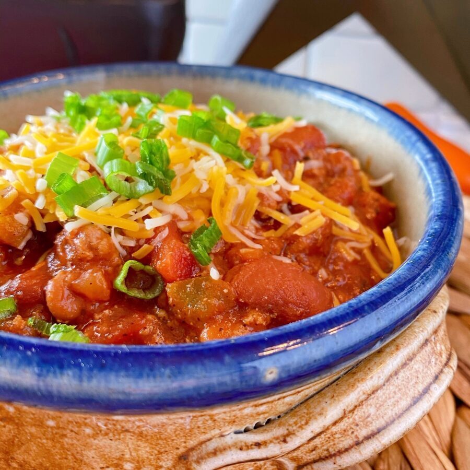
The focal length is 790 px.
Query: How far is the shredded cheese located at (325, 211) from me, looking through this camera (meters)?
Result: 0.146 meters
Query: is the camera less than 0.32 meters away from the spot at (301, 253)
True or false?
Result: true
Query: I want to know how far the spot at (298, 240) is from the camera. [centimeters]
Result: 14.1 centimeters
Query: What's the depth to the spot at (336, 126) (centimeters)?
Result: 18.0 centimeters
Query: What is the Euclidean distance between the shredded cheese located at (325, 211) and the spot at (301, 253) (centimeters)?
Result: 1.0 centimeters
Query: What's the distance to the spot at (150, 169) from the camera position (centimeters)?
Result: 13.2 centimeters
